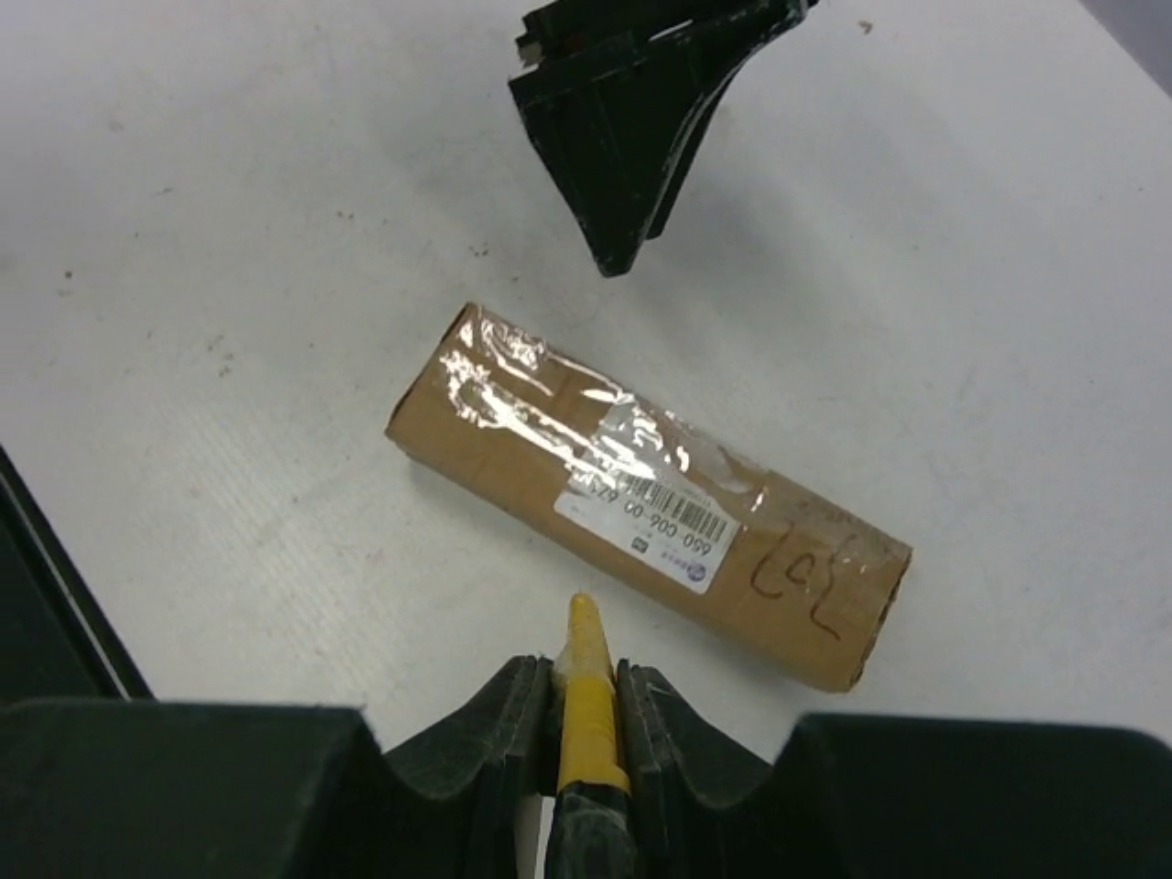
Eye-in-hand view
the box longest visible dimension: 22.6 centimetres
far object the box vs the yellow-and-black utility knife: The box
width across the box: 7.4 centimetres
